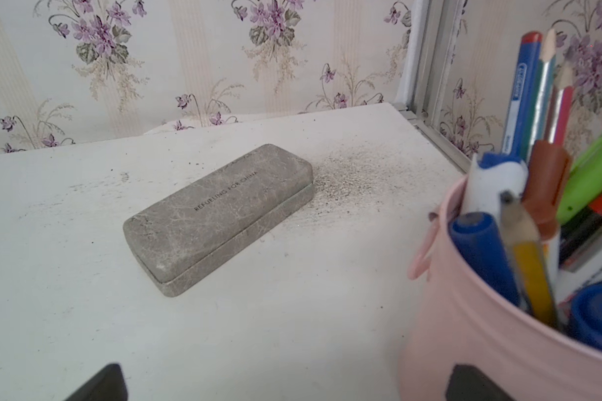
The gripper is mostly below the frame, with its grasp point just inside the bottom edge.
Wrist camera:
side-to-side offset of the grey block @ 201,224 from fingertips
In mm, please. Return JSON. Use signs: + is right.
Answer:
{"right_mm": -66}
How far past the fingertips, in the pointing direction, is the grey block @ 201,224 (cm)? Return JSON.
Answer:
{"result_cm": 16.1}
